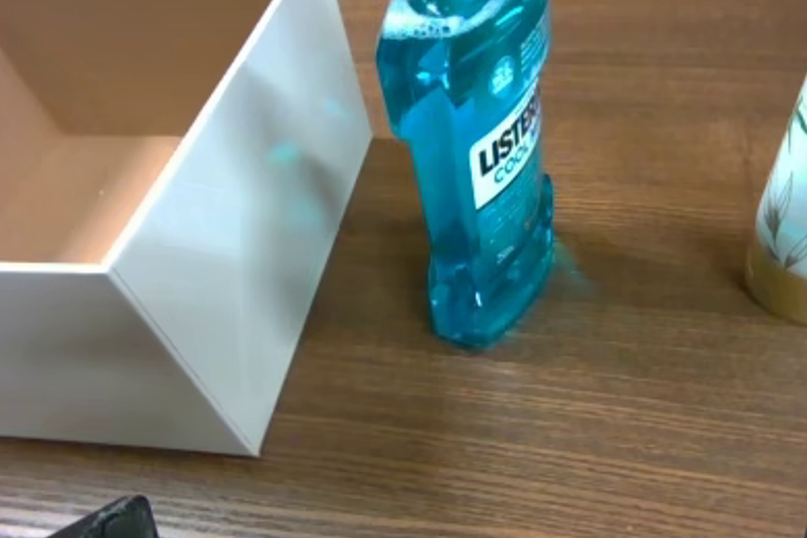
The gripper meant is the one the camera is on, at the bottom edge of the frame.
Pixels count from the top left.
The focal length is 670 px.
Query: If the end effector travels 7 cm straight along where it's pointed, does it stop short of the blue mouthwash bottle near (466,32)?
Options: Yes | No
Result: Yes
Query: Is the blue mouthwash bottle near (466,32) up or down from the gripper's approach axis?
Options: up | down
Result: up
